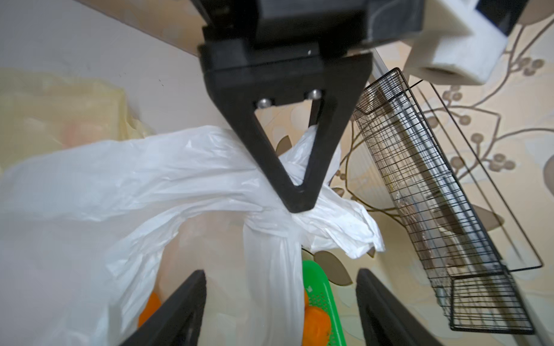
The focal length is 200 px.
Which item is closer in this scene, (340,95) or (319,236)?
(340,95)

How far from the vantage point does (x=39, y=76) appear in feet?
1.037

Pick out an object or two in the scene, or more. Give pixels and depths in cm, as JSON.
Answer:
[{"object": "loose twist", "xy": [266, 216], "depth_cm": 12.9}]

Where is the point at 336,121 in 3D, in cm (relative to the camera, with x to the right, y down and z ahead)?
(2.8, -2.3, 9.4)

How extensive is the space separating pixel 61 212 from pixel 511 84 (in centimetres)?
62.1

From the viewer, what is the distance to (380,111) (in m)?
0.466

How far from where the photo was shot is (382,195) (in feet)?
1.608

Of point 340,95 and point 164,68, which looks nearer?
point 340,95

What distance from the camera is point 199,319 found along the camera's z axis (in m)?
0.092

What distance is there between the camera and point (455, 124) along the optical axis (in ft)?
1.271

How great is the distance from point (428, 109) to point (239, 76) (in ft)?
1.634

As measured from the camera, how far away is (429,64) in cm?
9.8

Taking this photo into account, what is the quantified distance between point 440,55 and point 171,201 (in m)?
0.153

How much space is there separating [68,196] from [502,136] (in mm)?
593

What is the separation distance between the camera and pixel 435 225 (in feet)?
1.397

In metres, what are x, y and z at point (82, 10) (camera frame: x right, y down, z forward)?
(-0.424, -0.331, 0.435)

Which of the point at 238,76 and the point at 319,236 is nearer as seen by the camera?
the point at 238,76

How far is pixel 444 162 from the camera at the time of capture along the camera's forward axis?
0.388 meters
